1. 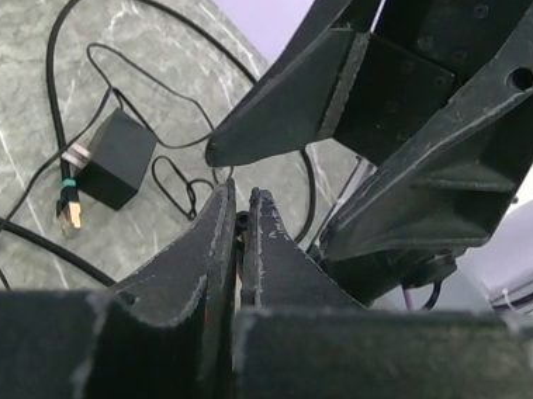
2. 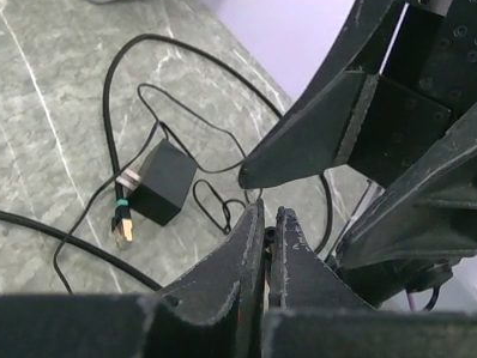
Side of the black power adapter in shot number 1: left.
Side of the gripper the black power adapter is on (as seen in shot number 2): left
